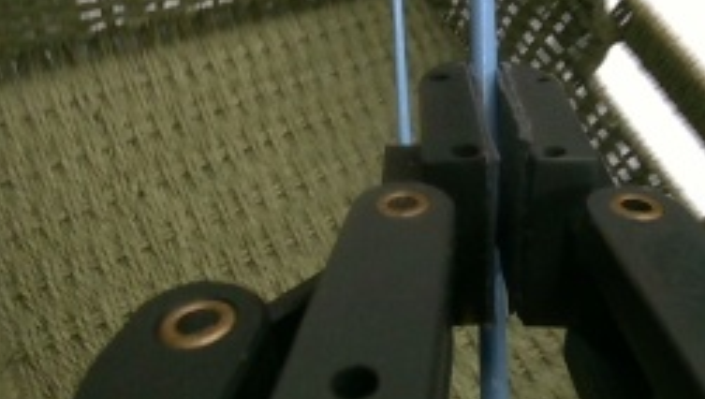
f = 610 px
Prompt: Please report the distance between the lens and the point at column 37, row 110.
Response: 29.3 centimetres

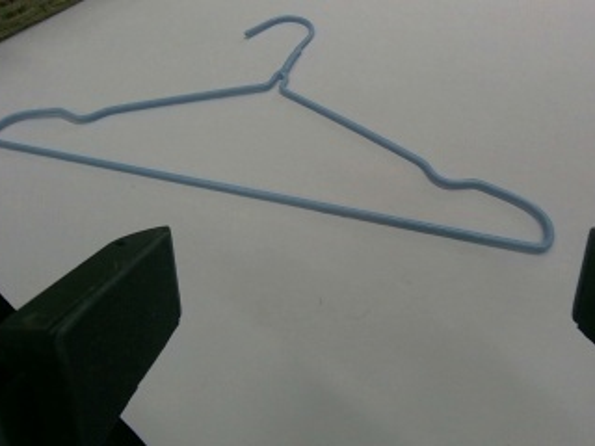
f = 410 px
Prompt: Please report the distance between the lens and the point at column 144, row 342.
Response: 7.9 centimetres

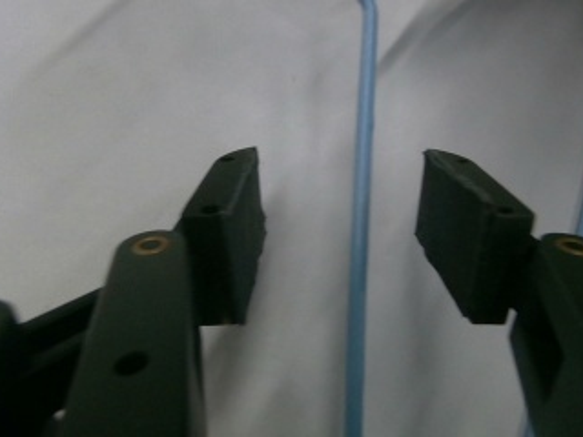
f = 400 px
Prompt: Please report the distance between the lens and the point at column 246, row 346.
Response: 11.0 centimetres

